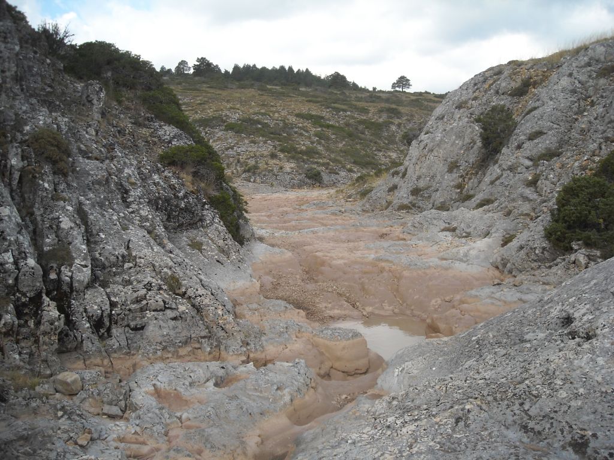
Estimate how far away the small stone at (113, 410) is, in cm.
655.9
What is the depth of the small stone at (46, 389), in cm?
653.9
